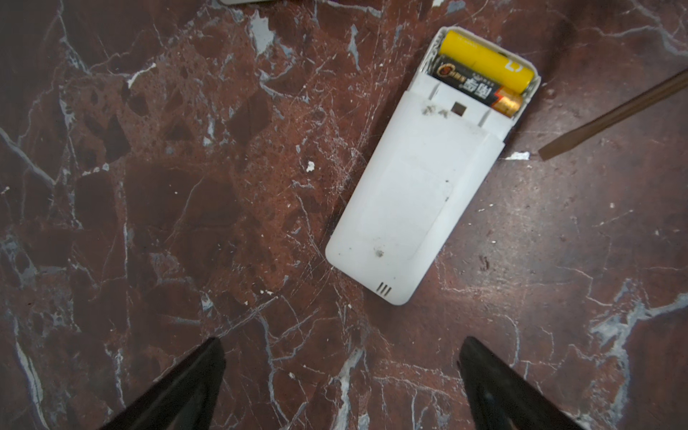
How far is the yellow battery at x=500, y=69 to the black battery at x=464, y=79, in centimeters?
Around 1.6 cm.

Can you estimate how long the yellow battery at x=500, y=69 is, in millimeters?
Around 43 mm.

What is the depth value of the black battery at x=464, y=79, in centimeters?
Around 11.3 cm.

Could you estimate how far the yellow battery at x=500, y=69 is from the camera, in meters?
Around 0.110 m.

